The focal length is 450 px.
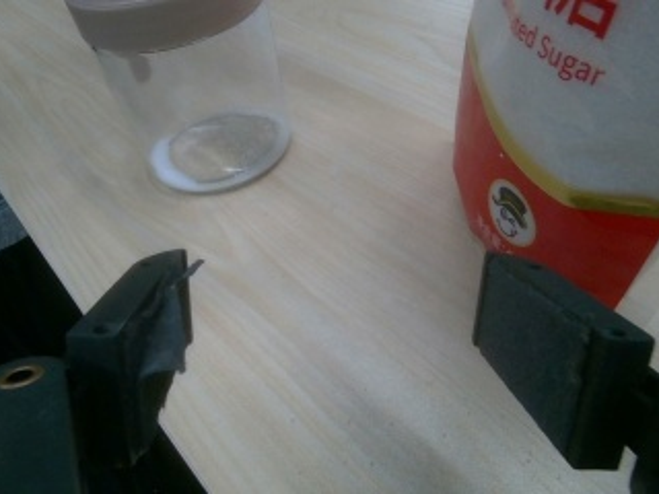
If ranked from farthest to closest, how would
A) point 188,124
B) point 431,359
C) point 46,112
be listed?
1. point 46,112
2. point 188,124
3. point 431,359

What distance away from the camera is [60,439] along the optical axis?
0.162 ft

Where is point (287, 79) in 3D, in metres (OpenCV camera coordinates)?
(-0.028, -0.108, 0.286)

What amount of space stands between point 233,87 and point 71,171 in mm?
126

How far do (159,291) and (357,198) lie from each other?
143mm

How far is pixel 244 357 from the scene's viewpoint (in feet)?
0.537

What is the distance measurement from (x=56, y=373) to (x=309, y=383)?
10.5 cm

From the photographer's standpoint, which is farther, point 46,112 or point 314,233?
point 46,112

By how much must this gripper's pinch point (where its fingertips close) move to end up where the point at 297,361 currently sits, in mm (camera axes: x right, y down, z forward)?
(-11, 35, 49)

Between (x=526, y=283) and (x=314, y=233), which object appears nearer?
(x=526, y=283)

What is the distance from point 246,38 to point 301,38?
15.6 centimetres

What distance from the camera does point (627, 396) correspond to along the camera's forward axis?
7.0 cm

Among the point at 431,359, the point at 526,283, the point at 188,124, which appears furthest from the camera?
the point at 188,124

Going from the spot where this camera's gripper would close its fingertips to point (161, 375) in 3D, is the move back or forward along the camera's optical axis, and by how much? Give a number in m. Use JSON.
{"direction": "back", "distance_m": 0.036}

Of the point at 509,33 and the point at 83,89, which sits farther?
the point at 83,89

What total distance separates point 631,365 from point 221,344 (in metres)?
0.132

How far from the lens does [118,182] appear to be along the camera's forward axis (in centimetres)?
23.6

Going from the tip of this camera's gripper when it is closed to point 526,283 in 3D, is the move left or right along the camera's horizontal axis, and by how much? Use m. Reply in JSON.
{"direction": "right", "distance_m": 0.037}

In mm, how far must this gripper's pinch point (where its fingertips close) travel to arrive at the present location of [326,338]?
60

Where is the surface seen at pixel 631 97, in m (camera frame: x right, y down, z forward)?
(0.064, -0.032, 0.100)

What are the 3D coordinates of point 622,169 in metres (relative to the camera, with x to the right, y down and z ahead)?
(0.068, -0.018, 0.110)

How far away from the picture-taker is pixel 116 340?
6.1 cm

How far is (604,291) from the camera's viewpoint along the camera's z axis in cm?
13.6

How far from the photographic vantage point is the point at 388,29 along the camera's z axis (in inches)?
12.37

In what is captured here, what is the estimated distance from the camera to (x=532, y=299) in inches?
3.27

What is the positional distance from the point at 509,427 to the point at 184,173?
17.2cm

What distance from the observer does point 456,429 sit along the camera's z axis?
143mm
